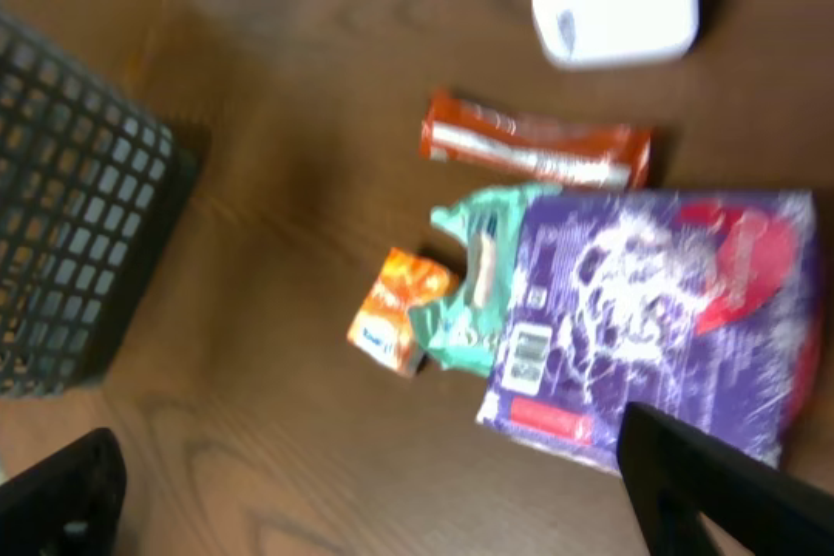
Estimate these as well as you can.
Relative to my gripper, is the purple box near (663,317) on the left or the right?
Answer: Right.
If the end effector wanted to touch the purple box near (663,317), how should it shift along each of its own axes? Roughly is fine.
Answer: Right by 13 cm, down by 3 cm and forward by 11 cm.
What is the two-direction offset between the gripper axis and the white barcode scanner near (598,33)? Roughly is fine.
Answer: Right by 14 cm and up by 8 cm.
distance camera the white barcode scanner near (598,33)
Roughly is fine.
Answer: 30 cm.
